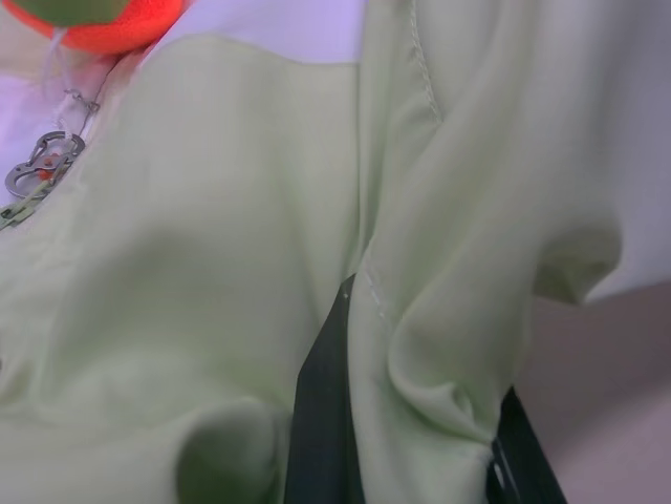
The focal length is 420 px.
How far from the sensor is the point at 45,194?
170 mm

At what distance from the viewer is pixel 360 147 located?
0.340 feet

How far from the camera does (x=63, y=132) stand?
0.680 ft

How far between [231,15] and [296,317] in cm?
11.2

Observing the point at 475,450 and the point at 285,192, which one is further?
the point at 285,192

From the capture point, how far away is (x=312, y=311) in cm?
8.9

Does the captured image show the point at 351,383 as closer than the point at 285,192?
Yes

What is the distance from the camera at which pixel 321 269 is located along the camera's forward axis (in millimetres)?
94

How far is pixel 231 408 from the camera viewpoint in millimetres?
69

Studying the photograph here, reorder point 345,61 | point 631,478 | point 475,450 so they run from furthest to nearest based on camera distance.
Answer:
1. point 345,61
2. point 631,478
3. point 475,450

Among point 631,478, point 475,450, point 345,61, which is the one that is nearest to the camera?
point 475,450

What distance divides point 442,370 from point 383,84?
0.249 feet

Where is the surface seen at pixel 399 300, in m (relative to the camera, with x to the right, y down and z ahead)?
(0.011, 0.008, 0.069)

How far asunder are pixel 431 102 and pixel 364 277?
0.163 ft

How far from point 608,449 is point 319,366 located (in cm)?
7.2

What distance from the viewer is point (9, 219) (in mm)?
165

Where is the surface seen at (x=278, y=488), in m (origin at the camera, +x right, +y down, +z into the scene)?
(-0.009, 0.037, 0.065)

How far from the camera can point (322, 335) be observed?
68 mm

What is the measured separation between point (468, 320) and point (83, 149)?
0.619ft

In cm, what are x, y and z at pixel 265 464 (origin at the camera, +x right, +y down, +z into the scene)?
(-1.1, 3.4, 6.6)

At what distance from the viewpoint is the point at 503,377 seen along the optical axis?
62 millimetres

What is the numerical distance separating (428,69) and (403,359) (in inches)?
2.81

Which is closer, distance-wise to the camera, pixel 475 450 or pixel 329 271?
pixel 475 450
